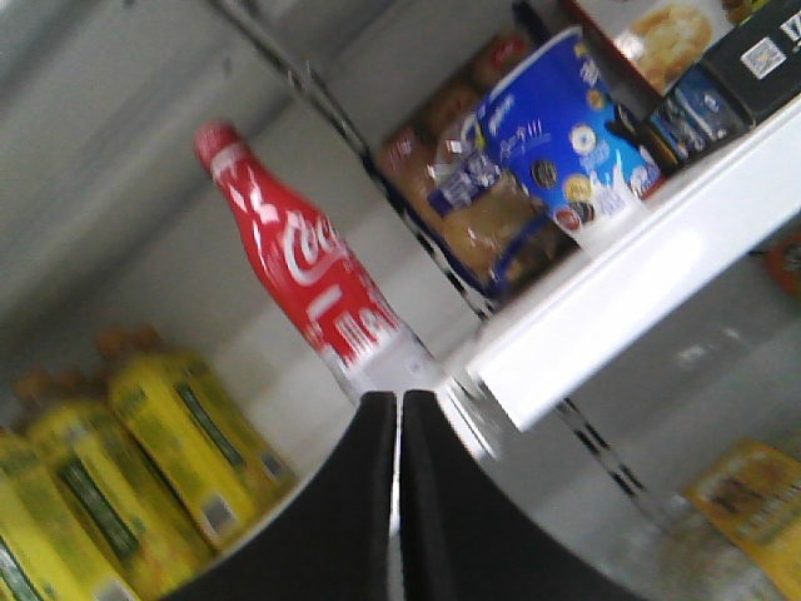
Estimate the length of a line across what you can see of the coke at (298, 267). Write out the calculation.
Physical span ≈ 5.2 cm
Edge pixels: (267, 291), (340, 237)
Apparent span = √((340 − 267)² + (291 − 237)²) = 91 px
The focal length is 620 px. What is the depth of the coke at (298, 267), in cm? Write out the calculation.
Distance = focal length × physical span / apparent span = 620 × 5.2 / 91 = 35.4 cm
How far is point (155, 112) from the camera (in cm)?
48.4
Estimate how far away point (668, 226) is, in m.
0.228
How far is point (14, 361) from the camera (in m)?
0.734
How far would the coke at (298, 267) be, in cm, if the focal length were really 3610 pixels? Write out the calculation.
Distance = focal length × physical span / apparent span = 3610 × 5.2 / 91 = 206.3 cm
